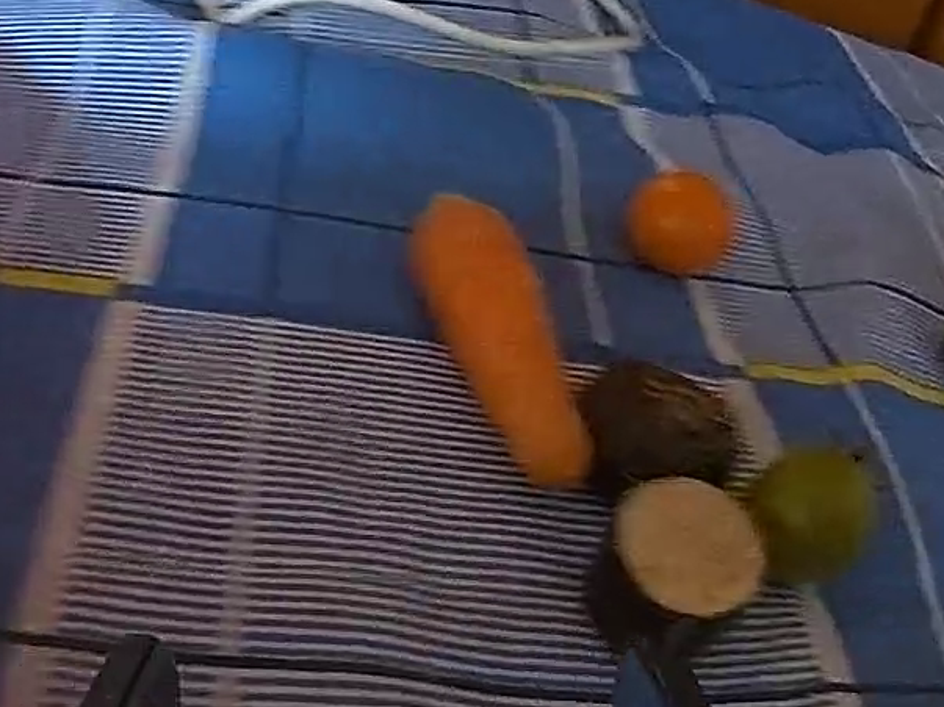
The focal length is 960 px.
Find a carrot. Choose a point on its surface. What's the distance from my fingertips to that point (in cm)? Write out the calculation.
Where the fingertips would meet: pixel (389, 651), depth ≈ 13.1 cm
Carrot: pixel (475, 276), depth ≈ 24.5 cm
Ahead = object depth − fingertip depth = 24.5 − 13.1 = 11.4 cm
Right of the fingertips ≈ 2.2 cm
Down from the fingertips ≈ -6.7 cm
Straight-line distance = √(ahead² + right² + down²) = √(11.4² + 2.2² + (-6.7)²) = 13.4 cm
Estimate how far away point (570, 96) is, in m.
0.37
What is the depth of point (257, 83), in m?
0.32
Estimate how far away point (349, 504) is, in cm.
21.0
